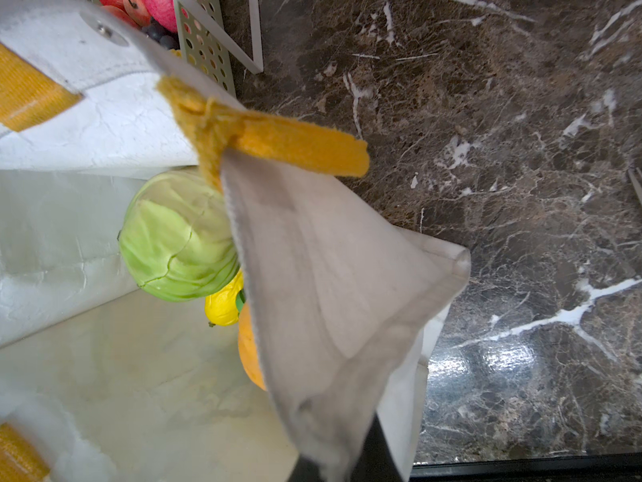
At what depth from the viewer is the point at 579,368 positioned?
0.209m

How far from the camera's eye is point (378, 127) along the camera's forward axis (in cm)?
27.3

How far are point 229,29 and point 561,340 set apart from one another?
47.3cm

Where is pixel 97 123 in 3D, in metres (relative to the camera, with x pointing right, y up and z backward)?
(-0.100, 0.050, -0.132)

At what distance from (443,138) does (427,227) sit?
0.267ft

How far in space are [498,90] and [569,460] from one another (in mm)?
309

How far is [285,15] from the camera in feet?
1.026

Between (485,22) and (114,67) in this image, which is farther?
(485,22)

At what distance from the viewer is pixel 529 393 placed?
0.224 metres

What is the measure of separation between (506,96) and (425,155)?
0.273ft

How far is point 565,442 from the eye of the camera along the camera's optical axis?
0.214 metres

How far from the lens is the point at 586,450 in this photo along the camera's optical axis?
0.208 meters

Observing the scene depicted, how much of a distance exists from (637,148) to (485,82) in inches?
5.07

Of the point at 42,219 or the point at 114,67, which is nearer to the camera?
the point at 114,67

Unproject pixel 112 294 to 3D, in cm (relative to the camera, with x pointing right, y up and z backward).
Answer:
(-18.2, -4.4, -25.6)

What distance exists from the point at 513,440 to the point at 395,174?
10.04 inches

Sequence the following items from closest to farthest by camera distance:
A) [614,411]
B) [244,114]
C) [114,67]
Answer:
[244,114], [114,67], [614,411]

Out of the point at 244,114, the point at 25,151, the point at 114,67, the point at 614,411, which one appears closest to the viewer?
the point at 244,114

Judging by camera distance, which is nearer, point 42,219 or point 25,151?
point 25,151

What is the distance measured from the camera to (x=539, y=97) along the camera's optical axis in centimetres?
21.7

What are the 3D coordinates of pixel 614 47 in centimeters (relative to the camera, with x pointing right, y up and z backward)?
(23.9, 14.8, -19.6)

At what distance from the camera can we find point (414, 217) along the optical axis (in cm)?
26.0

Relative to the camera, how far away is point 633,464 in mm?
196
